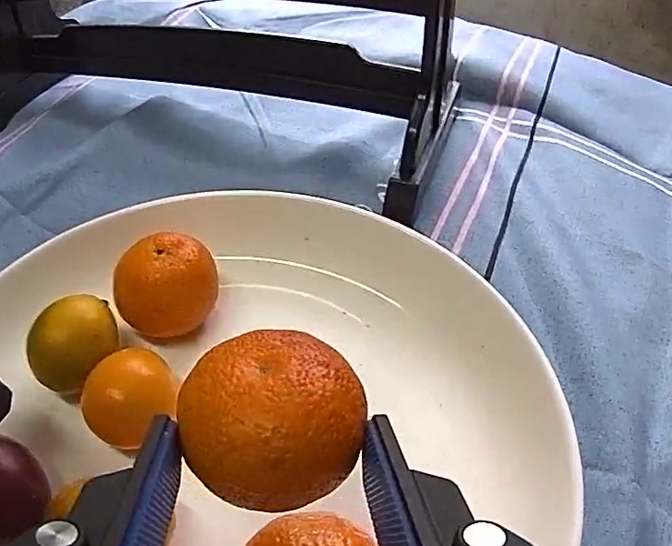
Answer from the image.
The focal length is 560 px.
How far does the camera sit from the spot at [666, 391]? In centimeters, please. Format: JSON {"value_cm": 22.5}
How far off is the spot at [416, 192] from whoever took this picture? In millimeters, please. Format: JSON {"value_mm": 293}
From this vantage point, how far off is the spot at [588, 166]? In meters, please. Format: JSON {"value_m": 0.345}
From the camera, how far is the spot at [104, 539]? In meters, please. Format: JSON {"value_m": 0.070}
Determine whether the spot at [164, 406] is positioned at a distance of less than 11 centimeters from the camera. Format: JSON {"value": false}
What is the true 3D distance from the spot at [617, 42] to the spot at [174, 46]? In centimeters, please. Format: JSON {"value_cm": 80.4}
